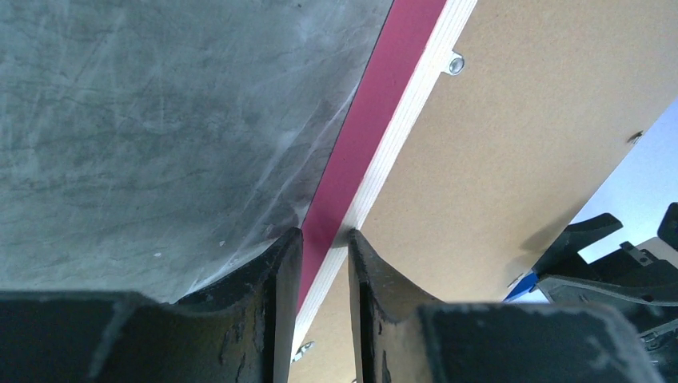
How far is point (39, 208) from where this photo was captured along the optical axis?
0.085 metres

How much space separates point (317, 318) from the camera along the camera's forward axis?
0.199m

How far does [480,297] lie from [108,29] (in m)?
0.358

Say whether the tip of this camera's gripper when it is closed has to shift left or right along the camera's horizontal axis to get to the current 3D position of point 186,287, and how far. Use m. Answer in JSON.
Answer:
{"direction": "left", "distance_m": 0.054}

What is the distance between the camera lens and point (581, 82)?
0.191 metres

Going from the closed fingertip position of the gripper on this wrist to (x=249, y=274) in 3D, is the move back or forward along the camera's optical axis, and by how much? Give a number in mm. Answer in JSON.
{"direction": "back", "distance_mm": 57}

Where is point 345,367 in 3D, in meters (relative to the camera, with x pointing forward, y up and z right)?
(0.268, -0.136, 0.006)

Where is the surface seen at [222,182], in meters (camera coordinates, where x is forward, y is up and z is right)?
(0.115, 0.004, -0.038)

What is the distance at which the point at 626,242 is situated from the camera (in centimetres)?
35.7

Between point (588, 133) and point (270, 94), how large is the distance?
239 millimetres

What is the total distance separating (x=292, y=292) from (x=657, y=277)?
1.181 feet

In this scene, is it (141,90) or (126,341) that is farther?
(141,90)

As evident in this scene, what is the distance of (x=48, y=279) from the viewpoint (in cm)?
9.8

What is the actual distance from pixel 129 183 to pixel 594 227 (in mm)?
429

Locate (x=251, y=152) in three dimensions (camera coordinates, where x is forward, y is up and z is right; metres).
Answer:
(0.115, 0.014, -0.029)

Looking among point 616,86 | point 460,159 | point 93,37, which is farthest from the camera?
point 616,86

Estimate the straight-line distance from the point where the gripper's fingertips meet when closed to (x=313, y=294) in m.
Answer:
0.033

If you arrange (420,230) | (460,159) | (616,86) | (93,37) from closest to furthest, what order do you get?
(93,37)
(460,159)
(420,230)
(616,86)

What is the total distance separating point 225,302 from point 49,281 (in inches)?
2.62

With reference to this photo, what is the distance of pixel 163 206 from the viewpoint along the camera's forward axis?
10.6 cm

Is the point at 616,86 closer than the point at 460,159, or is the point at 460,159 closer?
the point at 460,159

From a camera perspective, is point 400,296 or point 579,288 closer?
point 400,296

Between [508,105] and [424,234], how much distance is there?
82mm

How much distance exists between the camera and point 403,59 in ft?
0.370

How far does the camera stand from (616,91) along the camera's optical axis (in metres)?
0.222

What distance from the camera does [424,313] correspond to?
3.5 centimetres

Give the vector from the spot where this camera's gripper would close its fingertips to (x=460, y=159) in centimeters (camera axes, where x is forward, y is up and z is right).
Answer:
(2.6, 3.5, 6.8)
